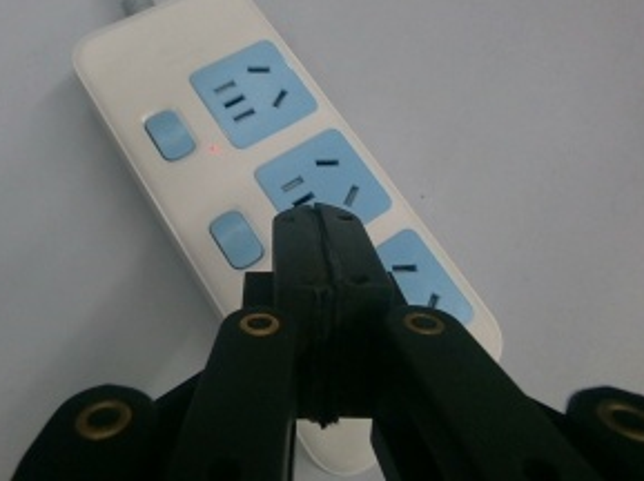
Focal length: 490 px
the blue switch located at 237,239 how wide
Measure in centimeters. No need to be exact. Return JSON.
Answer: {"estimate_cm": 1}
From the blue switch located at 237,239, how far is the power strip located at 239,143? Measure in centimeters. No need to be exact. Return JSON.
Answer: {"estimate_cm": 3}
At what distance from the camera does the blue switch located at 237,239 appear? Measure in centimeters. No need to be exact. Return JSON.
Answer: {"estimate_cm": 15}
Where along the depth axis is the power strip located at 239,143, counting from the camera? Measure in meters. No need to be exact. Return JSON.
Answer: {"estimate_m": 0.16}
